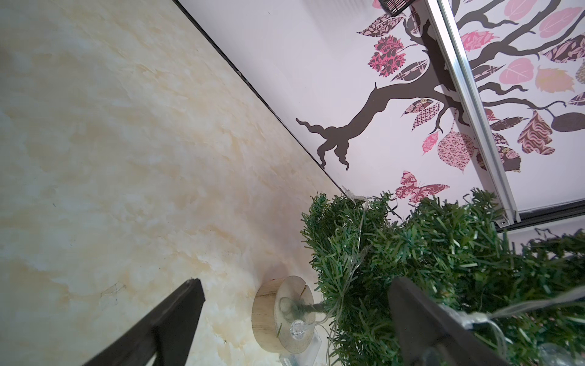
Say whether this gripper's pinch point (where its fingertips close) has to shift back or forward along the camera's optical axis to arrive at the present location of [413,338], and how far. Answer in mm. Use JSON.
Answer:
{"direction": "back", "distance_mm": 21}

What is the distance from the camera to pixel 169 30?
1.318 ft

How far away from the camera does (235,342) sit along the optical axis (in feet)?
0.901

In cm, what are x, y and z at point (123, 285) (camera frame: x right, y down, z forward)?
(-18.0, 10.8, 21.6)

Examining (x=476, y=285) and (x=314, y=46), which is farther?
(x=314, y=46)

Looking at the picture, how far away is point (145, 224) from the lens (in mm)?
250

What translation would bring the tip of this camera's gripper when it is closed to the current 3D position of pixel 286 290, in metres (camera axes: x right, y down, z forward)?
(-0.012, 0.111, 0.214)

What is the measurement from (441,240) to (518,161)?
715mm

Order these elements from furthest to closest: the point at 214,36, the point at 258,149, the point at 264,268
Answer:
the point at 214,36
the point at 258,149
the point at 264,268

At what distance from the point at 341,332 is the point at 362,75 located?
1.712ft

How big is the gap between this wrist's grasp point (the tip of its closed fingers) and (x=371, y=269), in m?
0.119

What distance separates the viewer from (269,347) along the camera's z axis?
287 millimetres

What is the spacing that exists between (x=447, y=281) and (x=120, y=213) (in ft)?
1.086

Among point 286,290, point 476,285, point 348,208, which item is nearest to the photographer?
point 476,285

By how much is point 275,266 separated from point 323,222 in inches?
7.07

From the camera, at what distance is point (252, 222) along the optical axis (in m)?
0.376

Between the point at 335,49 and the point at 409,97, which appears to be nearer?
the point at 335,49

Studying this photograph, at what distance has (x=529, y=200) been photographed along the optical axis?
699 millimetres

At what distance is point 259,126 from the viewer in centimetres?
50.4

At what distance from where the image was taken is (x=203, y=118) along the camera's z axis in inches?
15.05

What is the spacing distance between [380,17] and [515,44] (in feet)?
0.963

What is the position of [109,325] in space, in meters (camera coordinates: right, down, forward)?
(-0.179, 0.136, 0.197)

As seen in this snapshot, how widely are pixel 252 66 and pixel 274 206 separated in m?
0.357

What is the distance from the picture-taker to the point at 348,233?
0.197m

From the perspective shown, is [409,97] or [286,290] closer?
[286,290]

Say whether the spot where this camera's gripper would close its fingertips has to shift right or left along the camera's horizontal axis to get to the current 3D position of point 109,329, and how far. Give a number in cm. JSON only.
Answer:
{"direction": "left", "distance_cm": 17.8}

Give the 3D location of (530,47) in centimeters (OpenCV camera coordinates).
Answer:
(50.6, -25.7, 43.7)
